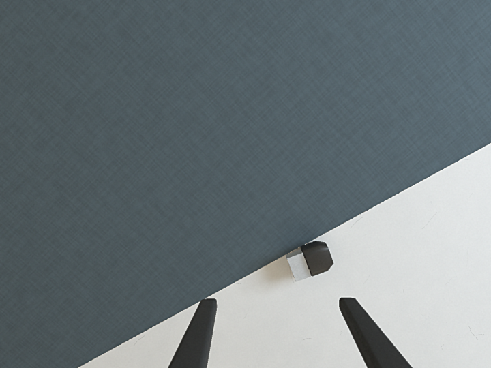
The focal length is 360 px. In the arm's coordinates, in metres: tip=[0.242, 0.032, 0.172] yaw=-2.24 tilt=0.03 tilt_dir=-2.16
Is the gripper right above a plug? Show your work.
Plug: pixel (309, 260)
Where the gripper would land: (259, 217)
Gap right in the picture ≈ 0.033 m
Gap up in the picture ≈ -0.027 m
Picture right, in the arm's axes = (cos(yaw), sin(yaw)) = (cos(-2.24), sin(-2.24)) = (-0.620, -0.784)
Picture up, in the arm's axes = (-sin(yaw), cos(yaw)) = (0.784, -0.620)
Move = gap right × picture right + gap up × picture up = 0.033 × (-0.620, -0.784) + (-0.027) × (0.784, -0.620) = (-0.042, -0.009) m
New position = tip + move = (0.242, 0.032) + (-0.042, -0.009) = (0.200, 0.023) m
Distance to move = √((-0.042)² + (-0.009)²) = 0.043 m
Lined up (within 0.02 m)? 0.043 ≥ 0.02, so no
